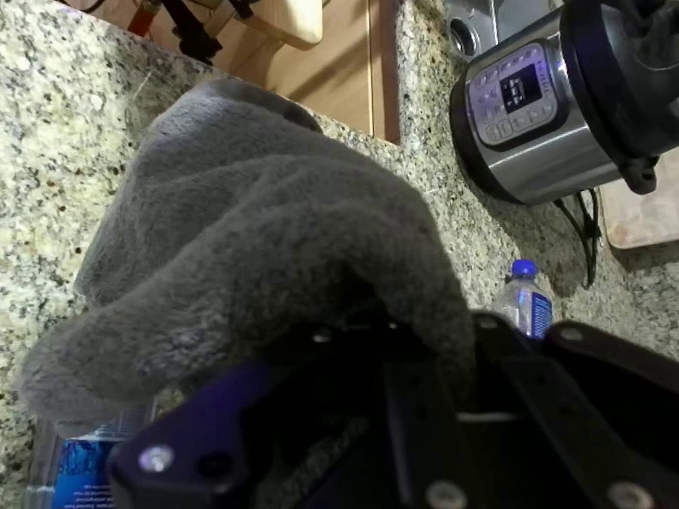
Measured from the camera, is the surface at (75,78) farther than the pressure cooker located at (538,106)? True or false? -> false
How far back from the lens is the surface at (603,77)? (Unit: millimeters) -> 576 mm
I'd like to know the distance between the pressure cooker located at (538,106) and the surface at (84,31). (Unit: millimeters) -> 484 mm
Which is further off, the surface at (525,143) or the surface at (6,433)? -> the surface at (525,143)
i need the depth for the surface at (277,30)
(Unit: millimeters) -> 587 mm
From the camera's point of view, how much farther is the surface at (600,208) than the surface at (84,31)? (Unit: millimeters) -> 573 mm
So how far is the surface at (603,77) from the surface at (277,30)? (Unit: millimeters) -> 363 mm
